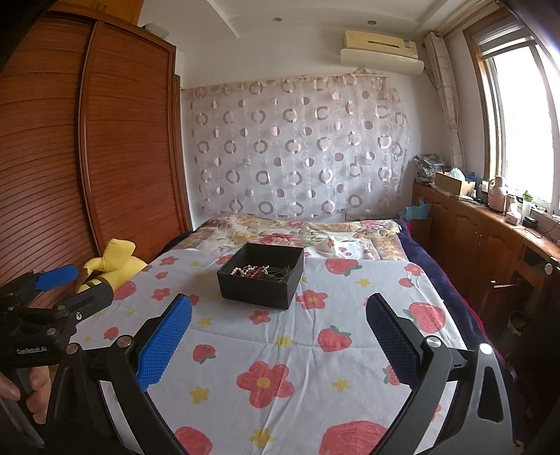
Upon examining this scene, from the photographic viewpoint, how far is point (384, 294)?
1.174ft

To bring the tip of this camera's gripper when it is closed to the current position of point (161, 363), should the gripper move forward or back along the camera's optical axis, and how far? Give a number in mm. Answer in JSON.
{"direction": "back", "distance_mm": 60}

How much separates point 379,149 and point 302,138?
0.784 m

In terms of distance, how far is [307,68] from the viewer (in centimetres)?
167.1

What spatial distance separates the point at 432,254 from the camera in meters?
1.560

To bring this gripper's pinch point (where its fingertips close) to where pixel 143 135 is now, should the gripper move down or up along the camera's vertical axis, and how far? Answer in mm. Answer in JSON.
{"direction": "up", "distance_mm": 596}

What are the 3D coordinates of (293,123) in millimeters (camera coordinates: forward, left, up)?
(1913, -140, 1101)

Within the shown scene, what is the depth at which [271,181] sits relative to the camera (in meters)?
2.167

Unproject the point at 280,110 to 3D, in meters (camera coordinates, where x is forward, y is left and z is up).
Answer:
(1.880, -0.014, 1.238)

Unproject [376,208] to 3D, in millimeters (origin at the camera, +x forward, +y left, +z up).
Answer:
(2076, -1016, 283)

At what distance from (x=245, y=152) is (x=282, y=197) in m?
0.620

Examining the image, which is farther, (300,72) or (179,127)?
(179,127)

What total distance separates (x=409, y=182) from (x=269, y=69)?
186.9 cm

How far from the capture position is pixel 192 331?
0.979 feet

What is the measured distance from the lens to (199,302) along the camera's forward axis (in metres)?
0.369

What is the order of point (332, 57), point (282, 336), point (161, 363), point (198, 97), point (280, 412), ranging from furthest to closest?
point (198, 97), point (332, 57), point (282, 336), point (280, 412), point (161, 363)

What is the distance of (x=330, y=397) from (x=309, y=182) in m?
2.074

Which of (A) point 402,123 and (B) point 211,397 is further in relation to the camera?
(A) point 402,123

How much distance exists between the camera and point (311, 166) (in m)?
2.056

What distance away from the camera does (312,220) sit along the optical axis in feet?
7.425

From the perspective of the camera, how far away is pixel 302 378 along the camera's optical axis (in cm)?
22.2

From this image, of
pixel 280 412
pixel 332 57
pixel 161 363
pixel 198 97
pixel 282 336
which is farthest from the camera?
pixel 198 97

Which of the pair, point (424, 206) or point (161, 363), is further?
point (424, 206)

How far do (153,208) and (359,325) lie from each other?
1218mm

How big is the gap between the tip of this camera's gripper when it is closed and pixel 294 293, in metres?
0.269

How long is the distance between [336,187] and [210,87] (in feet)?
5.756

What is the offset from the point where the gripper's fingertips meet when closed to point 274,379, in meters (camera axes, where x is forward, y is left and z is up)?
(0.093, 0.006, -0.140)
